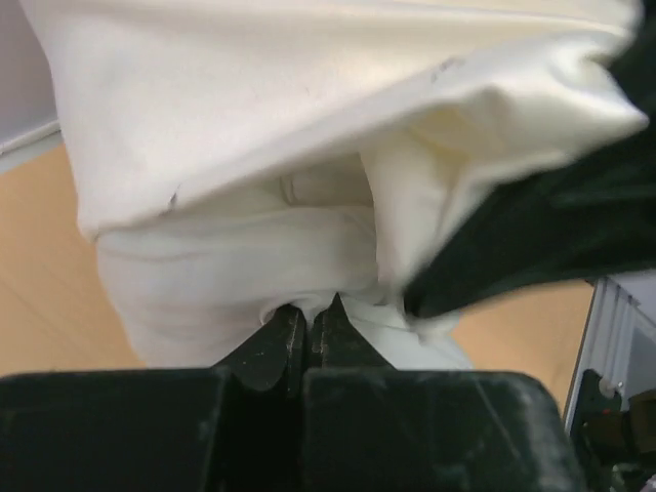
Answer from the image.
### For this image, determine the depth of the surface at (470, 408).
The z-distance from the camera to the surface at (470, 408) is 3.3 cm.

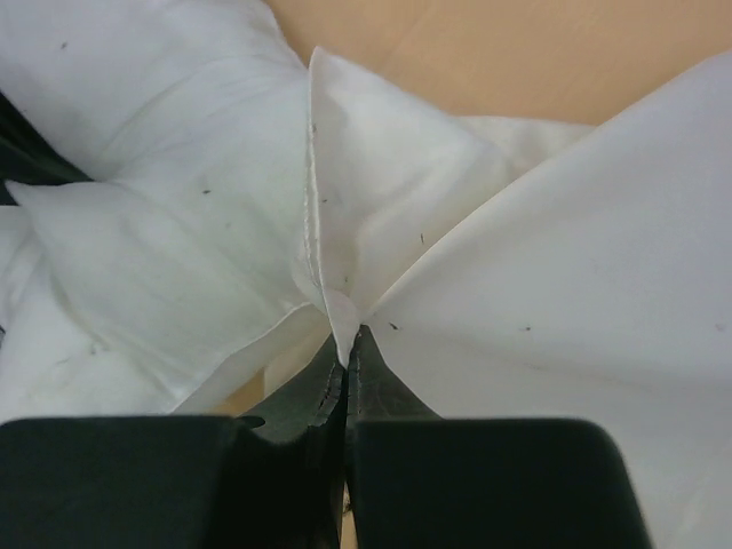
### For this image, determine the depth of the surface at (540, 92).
The z-distance from the camera to the surface at (540, 92) is 35.5 cm.

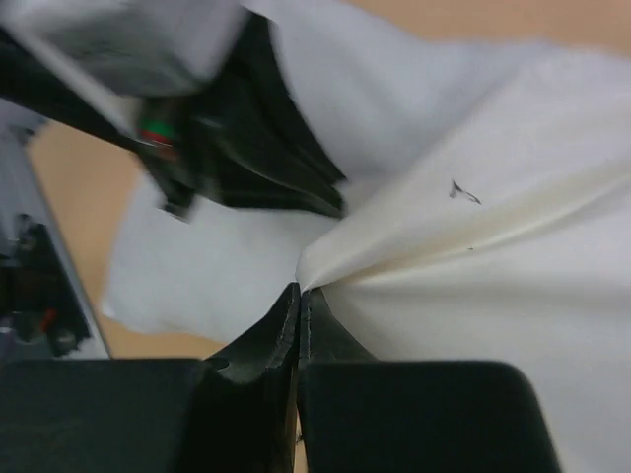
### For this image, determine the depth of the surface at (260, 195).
The z-distance from the camera to the surface at (260, 195) is 21.1 cm.

